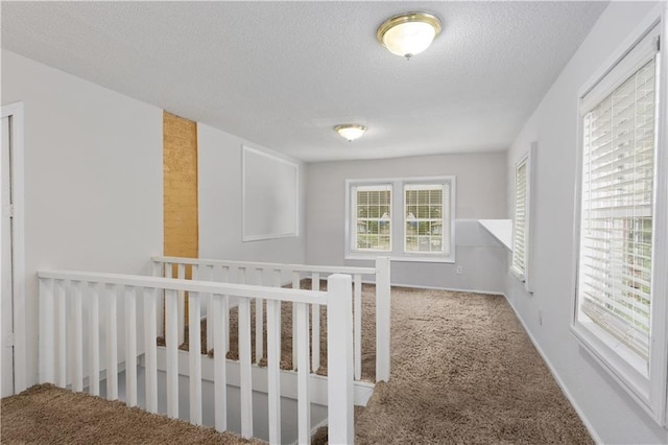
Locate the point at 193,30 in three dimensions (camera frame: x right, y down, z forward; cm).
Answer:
(-77, -105, 191)

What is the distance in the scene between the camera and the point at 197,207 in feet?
12.3

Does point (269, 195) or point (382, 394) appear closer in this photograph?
point (382, 394)

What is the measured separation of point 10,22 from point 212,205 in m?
2.31

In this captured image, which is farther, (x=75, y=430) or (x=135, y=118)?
(x=135, y=118)

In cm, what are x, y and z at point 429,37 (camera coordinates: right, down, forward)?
(51, -98, 184)

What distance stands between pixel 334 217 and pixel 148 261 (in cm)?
360

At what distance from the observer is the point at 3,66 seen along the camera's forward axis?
2.10m

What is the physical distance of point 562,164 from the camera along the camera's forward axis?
237cm

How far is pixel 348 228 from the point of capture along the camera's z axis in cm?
618

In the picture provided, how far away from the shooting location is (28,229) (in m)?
2.22

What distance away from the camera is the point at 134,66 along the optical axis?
7.76 ft

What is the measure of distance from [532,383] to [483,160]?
12.4ft

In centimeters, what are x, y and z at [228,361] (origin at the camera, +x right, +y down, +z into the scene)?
(-84, 111, 276)

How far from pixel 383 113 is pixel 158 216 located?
92.8 inches

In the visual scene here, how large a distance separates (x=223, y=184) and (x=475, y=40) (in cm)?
308

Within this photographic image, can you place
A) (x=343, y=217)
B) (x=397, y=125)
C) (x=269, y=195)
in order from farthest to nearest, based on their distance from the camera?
1. (x=343, y=217)
2. (x=269, y=195)
3. (x=397, y=125)

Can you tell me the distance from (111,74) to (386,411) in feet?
9.64

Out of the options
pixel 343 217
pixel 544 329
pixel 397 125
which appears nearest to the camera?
pixel 544 329

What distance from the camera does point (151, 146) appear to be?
10.5 ft

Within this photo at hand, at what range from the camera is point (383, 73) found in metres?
2.47

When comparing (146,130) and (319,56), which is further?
(146,130)

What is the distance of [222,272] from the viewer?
12.7 ft
